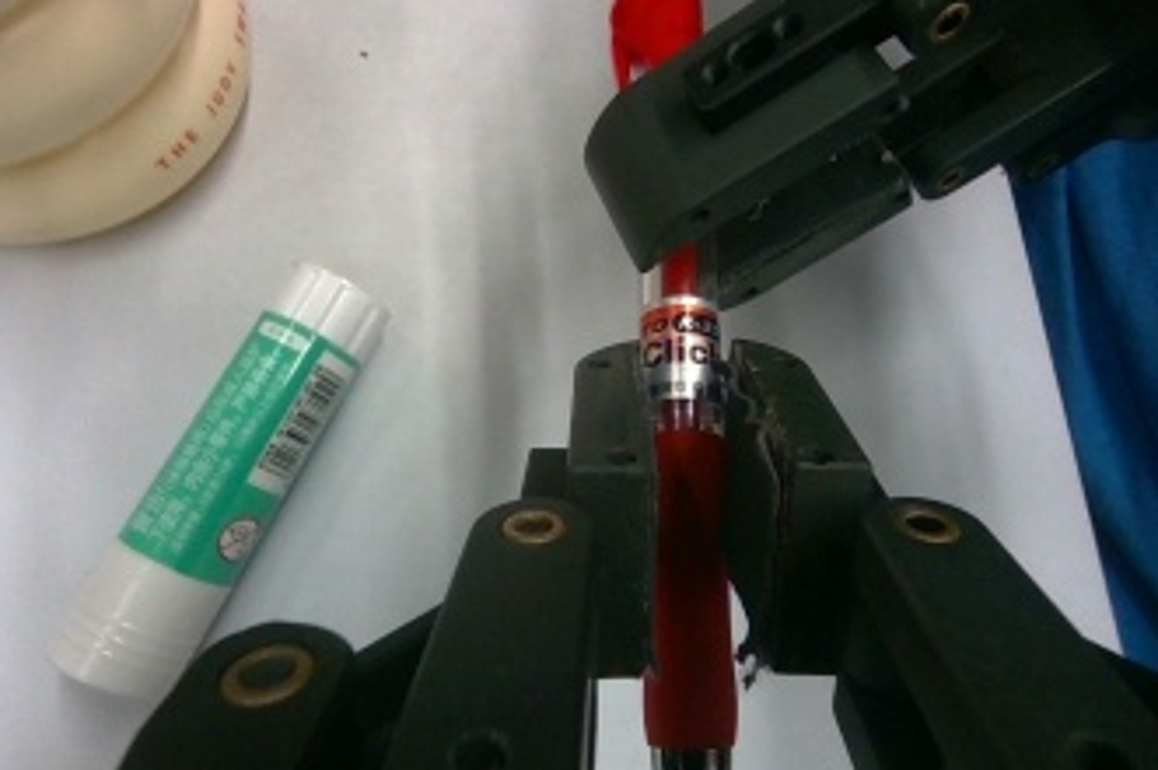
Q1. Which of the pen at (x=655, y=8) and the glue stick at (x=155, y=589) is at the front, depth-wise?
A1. the pen

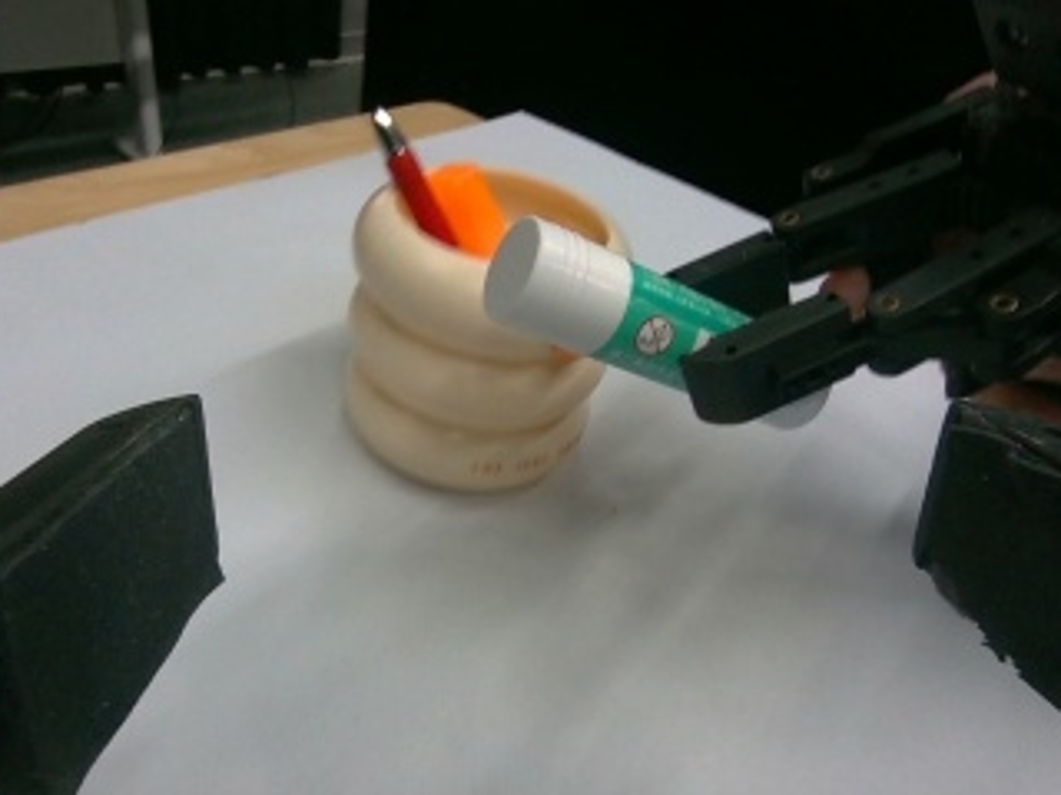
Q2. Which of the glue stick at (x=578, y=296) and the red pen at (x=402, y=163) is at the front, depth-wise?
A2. the glue stick

